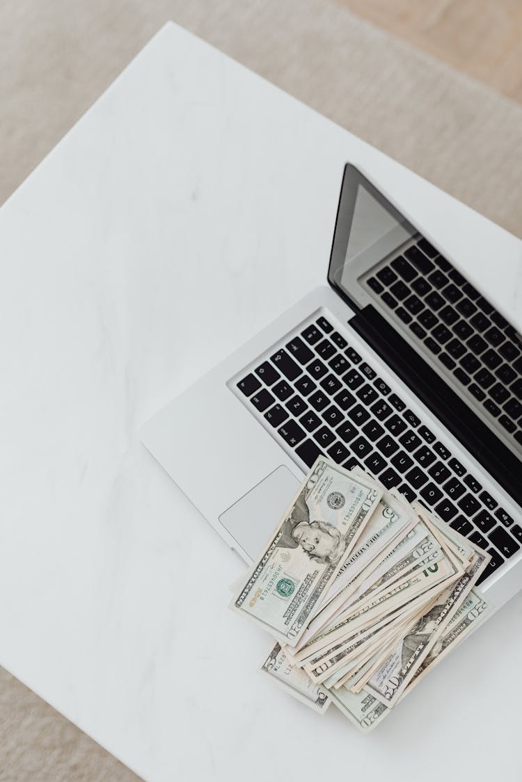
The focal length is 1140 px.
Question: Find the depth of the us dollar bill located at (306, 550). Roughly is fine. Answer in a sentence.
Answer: The us dollar bill located at (306, 550) sits 1009 millimetres from the camera.

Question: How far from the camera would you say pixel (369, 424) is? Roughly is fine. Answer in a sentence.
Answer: From the look of it, pixel (369, 424) is 1055 millimetres from the camera.

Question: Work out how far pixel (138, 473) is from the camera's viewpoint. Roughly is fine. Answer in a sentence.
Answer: Pixel (138, 473) is at a depth of 1062 millimetres.

